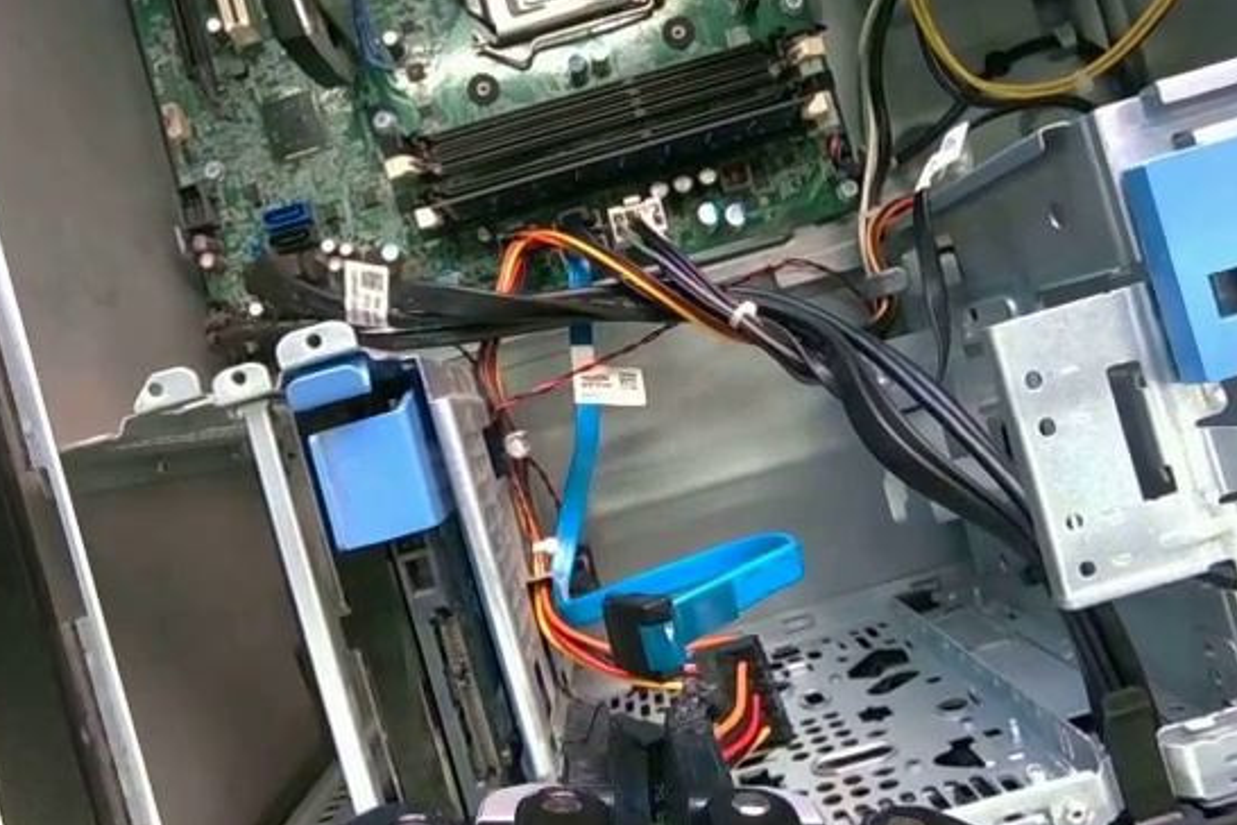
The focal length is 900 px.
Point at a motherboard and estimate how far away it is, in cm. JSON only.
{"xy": [429, 46], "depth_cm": 33.3}
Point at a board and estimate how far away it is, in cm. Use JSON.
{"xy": [257, 143], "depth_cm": 33.4}
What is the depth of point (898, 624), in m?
0.324
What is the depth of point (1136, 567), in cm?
18.2
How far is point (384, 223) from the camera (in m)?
0.333
